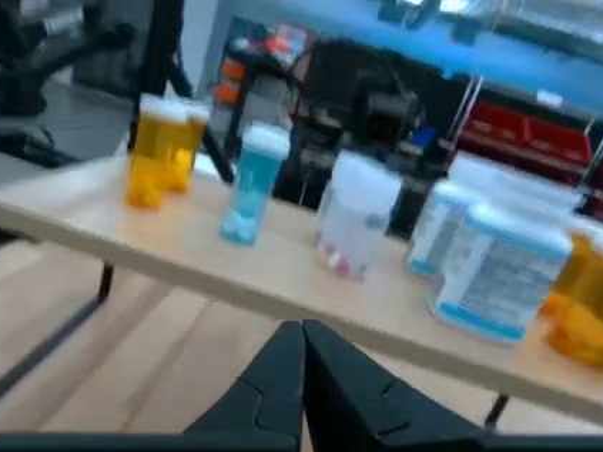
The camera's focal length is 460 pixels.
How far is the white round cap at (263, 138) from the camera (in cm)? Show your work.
Real size: about 2.7 cm
Opposite edges: (243, 133), (290, 146)
Size in pixels = sqrt((290 - 243)^2 + (146 - 133)^2) = 49 px
Distance from the camera = focal length * real size / size in pixels = 460 * 2.7 / 49 = 25.3 cm
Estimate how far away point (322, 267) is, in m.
0.268
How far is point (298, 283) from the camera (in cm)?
23.9
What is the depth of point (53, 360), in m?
0.347
